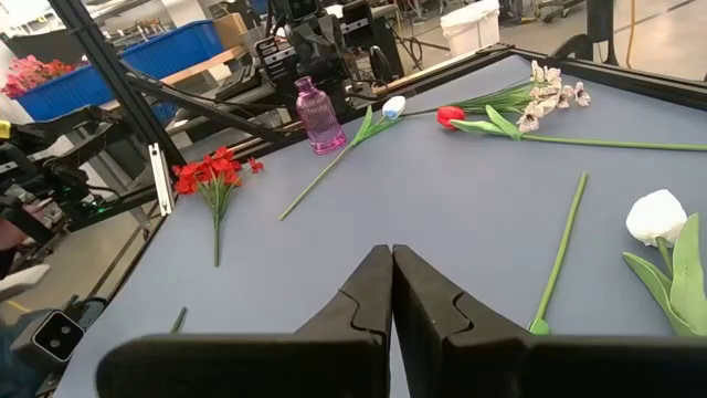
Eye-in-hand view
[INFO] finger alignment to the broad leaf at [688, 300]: 17.9 cm to the right; 6.9 cm down
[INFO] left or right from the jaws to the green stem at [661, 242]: right
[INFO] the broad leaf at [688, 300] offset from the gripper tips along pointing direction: 7.4 cm
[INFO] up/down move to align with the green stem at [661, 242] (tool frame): 5.6 cm down
